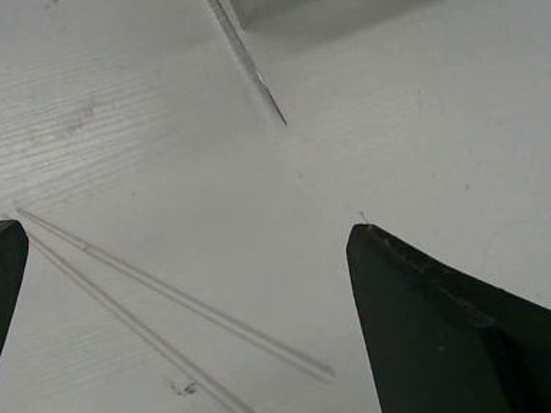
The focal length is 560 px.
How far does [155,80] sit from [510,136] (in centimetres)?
25.5

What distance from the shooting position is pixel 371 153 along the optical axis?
39.7 cm

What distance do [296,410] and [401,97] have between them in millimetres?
224

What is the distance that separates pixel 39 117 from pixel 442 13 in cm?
29.6

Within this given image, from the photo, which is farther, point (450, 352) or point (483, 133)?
point (483, 133)

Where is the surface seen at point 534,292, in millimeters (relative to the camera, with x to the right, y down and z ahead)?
(177, 59, 414)

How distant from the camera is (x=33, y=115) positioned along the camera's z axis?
35.2 cm

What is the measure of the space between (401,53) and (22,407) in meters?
0.349

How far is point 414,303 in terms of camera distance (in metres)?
0.108

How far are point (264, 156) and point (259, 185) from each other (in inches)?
0.78

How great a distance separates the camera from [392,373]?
0.122 m

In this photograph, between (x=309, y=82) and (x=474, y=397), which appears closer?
(x=474, y=397)

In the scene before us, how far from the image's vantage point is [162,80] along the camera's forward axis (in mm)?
370

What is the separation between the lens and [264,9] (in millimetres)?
388

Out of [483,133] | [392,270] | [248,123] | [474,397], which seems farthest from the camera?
[483,133]

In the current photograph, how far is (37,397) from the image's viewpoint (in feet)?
1.127

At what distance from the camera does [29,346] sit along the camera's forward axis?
344 millimetres

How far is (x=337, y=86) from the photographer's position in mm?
395

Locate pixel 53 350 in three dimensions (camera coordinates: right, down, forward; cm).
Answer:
(-14.1, 9.2, 34.7)

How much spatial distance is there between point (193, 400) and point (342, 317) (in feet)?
0.365

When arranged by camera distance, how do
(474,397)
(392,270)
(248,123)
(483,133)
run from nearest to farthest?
(474,397) → (392,270) → (248,123) → (483,133)

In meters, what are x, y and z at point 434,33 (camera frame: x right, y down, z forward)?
(0.114, -0.125, 0.412)

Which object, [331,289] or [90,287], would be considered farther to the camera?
[331,289]
